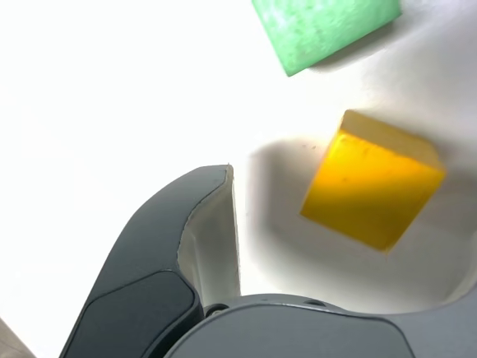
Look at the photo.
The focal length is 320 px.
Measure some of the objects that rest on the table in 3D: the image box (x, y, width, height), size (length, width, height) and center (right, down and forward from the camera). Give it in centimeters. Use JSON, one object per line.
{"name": "yellow block", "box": [301, 110, 145, 141], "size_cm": [4.1, 4.0, 4.0], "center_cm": [5.6, -0.2, 14.2]}

